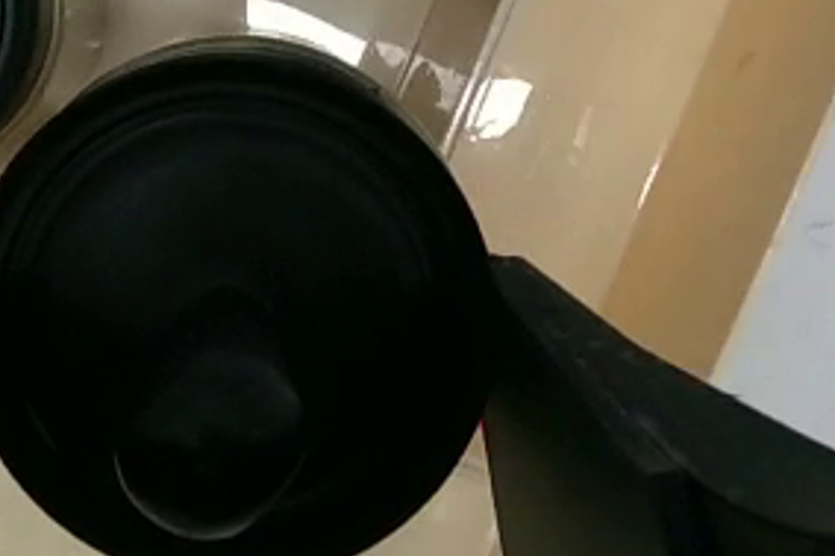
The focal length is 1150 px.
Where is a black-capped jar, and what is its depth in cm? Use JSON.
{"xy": [204, 216], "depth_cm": 12.7}
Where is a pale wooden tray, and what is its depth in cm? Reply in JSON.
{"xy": [824, 10], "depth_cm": 26.1}
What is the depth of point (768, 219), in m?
0.25
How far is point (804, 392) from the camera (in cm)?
32.5
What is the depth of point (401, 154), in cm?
13.1
